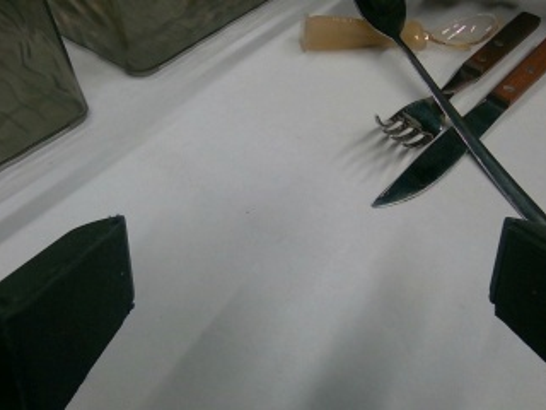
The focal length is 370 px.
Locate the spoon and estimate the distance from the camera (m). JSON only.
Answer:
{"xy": [453, 120], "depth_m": 0.194}

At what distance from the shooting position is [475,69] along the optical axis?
220mm

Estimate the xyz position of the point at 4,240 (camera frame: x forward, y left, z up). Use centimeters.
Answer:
(14.1, 10.2, -1.3)

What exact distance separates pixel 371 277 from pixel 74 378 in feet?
0.345

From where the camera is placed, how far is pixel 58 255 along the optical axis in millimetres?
69

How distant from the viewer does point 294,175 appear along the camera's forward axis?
0.559 feet

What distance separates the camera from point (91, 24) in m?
0.192

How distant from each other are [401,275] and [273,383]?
6.4cm

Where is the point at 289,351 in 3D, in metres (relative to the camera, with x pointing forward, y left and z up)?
(0.125, -0.006, -0.049)

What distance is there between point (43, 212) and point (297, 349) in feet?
0.371

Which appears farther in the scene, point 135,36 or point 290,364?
point 135,36

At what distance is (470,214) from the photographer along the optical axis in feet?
0.539

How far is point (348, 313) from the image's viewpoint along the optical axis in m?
0.134

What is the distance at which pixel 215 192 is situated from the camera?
0.530ft

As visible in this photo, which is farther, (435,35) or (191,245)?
(435,35)

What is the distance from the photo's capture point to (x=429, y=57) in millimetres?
235

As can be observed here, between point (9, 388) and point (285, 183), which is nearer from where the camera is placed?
point (9, 388)

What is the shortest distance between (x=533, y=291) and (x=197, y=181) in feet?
0.423
